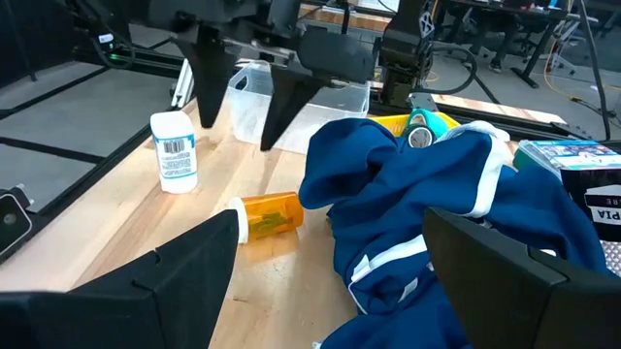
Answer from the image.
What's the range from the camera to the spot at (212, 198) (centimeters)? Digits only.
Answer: 36.3
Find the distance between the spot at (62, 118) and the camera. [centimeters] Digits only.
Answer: 190.4
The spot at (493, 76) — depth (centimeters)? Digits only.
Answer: 371.8
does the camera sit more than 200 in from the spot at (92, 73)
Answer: no
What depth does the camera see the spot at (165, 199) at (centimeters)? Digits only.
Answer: 35.0
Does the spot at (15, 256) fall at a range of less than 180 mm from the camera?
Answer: no
